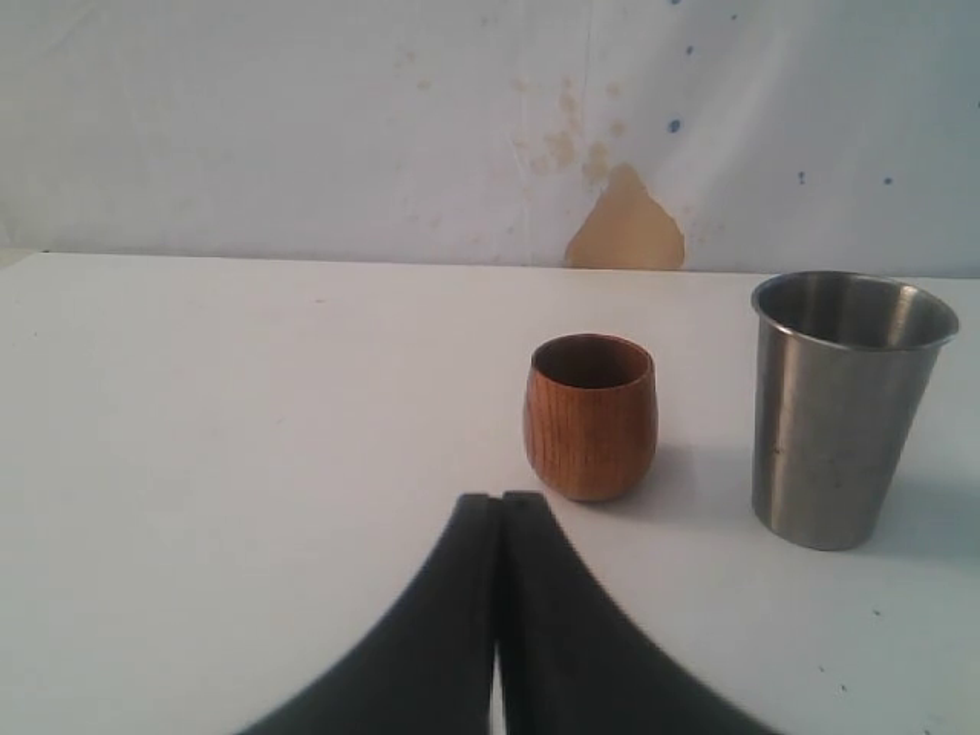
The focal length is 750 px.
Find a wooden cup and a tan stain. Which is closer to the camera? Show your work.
Wooden cup: at (590, 406), depth ≈ 37.6 cm
Tan stain: at (628, 230), depth ≈ 71.2 cm
Compare the depths: 37.6 < 71.2
Closer: wooden cup
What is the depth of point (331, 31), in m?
0.664
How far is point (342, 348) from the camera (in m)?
0.595
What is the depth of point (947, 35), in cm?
59.7
